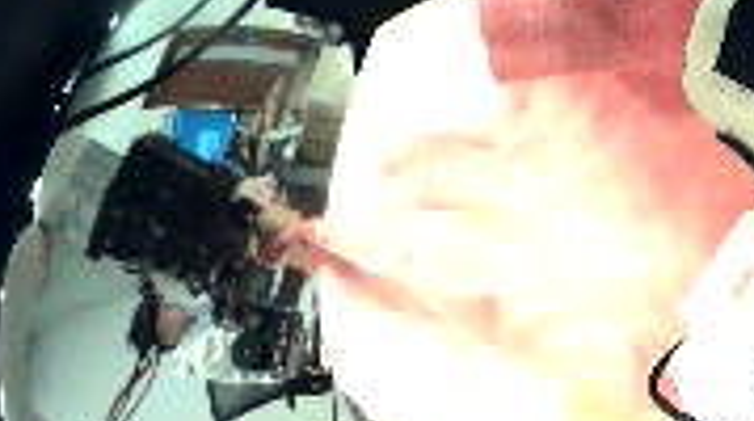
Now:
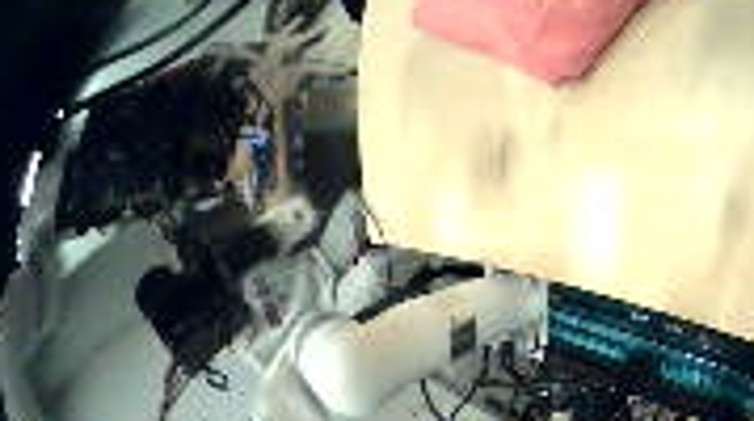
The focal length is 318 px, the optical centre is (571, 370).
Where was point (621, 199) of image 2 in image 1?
out of view
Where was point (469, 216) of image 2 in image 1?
out of view
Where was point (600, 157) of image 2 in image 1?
out of view
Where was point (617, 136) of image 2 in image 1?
out of view
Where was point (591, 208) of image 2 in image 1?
out of view
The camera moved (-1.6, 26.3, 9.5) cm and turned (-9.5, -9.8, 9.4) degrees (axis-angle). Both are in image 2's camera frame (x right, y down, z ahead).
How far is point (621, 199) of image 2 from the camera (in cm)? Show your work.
In image 1: out of view, so can't triangulate
Depth by eye ≈ 30.0 cm
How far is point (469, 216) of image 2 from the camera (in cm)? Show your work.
In image 1: out of view, so can't triangulate
Depth by eye ≈ 42.9 cm
